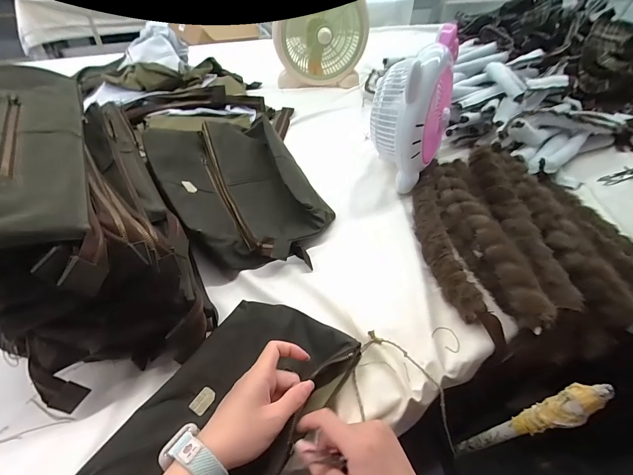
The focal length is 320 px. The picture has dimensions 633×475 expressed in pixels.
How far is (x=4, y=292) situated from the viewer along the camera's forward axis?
0.971 feet

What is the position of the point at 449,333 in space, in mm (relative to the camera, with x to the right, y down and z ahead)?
(195, 141, 473)

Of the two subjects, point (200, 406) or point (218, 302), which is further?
point (218, 302)

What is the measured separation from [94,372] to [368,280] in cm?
39.7

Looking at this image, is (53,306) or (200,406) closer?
(53,306)

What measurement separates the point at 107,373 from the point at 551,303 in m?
0.591

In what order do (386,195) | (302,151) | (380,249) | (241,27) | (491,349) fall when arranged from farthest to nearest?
(241,27) → (302,151) → (386,195) → (380,249) → (491,349)

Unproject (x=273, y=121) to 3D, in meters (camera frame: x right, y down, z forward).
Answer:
(-0.112, -0.301, 0.835)

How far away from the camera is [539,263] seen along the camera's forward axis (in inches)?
19.07

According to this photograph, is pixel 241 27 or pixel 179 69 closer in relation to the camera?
pixel 179 69

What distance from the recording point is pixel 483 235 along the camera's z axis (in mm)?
565

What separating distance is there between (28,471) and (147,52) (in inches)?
30.09

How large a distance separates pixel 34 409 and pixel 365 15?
110.9 centimetres

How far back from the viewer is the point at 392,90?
24.26 inches

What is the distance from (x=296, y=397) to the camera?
0.350m

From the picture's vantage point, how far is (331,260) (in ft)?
1.813

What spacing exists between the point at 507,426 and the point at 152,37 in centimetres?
96.8

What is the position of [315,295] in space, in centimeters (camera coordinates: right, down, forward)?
(-0.2, 9.0, 50.4)

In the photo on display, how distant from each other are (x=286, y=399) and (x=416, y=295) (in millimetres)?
258

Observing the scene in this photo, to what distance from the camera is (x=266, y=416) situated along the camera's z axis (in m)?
0.327

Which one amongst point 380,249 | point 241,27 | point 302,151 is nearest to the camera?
point 380,249

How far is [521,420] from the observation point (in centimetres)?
37.7

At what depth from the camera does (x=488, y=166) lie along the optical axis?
2.201ft
